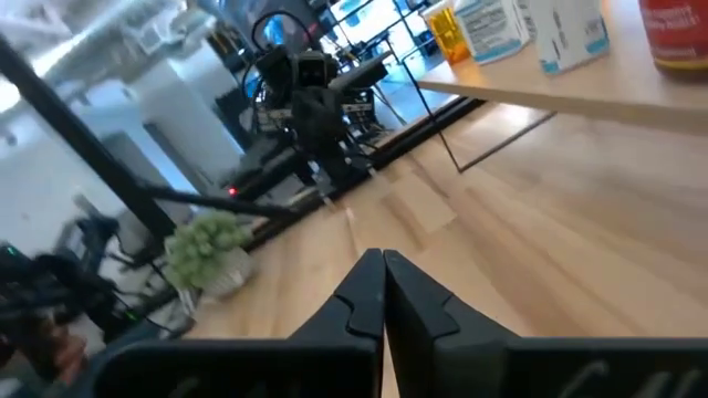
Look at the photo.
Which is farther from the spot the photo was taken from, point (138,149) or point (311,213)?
Point (138,149)

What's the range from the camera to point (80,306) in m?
0.75 meters

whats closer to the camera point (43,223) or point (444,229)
Point (444,229)

